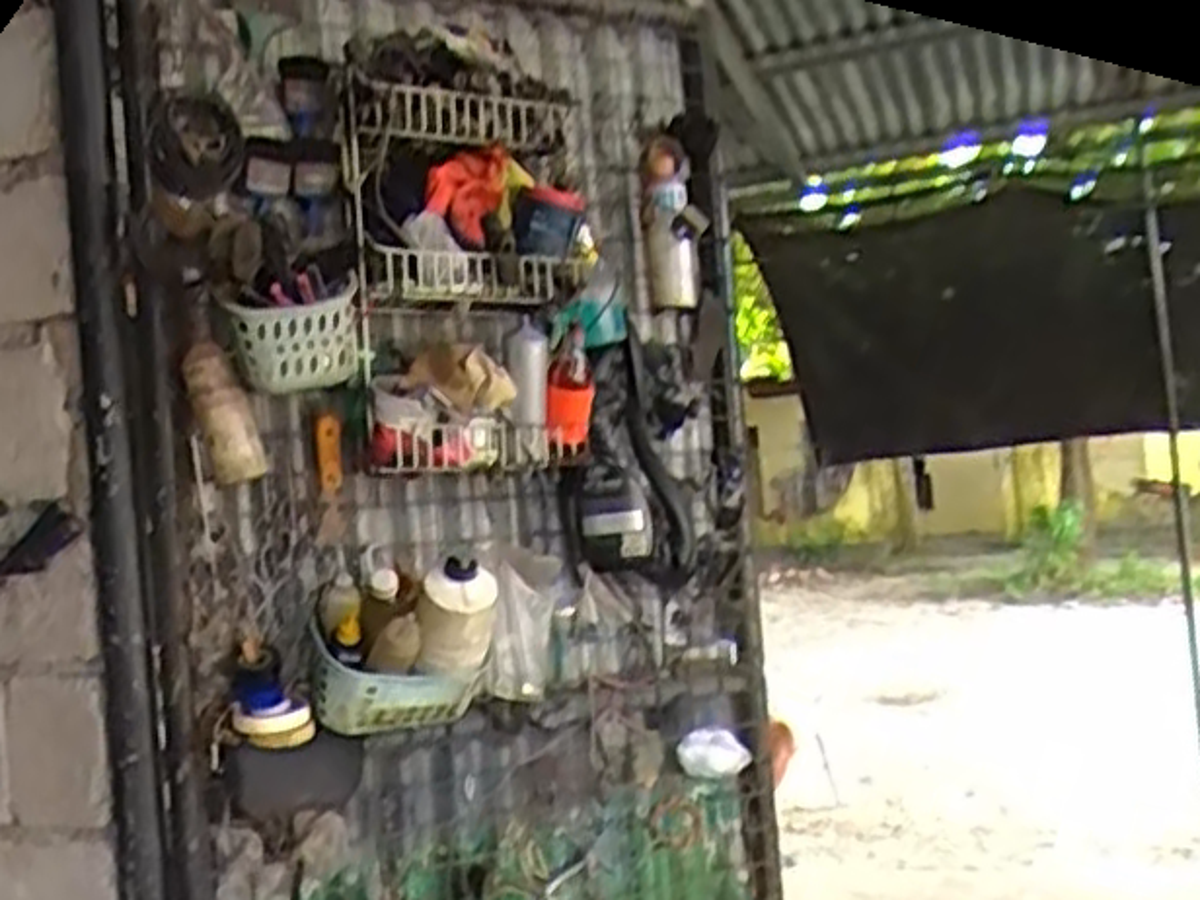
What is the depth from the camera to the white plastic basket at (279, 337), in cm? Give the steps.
Edges: (232, 348), (357, 330)
Physical size parallel to the image plane ≈ 15.3 cm
Apparent size = √((357 - 232)² + (348 - 330)²) = 126 px
Focal length ≈ 1170 px
Depth = focal length · physical size / apparent size = 1170 · 15.3 / 126 = 142.1 cm
